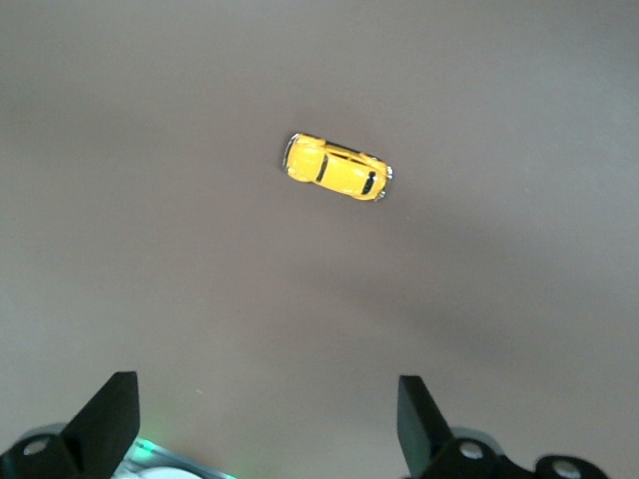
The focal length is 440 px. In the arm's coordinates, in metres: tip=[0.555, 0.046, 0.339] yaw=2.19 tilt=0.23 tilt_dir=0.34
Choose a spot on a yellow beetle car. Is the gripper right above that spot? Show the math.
Yellow beetle car: at (340, 169)
Where the gripper would land: (306, 179)
Error right in the image ≈ 0.033 m
Error up in the image ≈ 0.014 m
Image right, in the arm's axes = (cos(yaw), sin(yaw)) = (cos(2.19), sin(2.19)) = (-0.580, 0.814)
Image up, in the arm's axes = (-sin(yaw), cos(yaw)) = (-0.814, -0.580)
Move = error right × image right + error up × image up = 0.033 × (-0.580, 0.814) + 0.014 × (-0.814, -0.580) = (-0.031, 0.019) m
Target = tip + move = (0.555, 0.046) + (-0.031, 0.019) = (0.524, 0.065) m
Length of the move = √((-0.031)² + 0.019²) = 0.036 m
Lined up (within 0.02 m)? 0.036 ≥ 0.02, so no
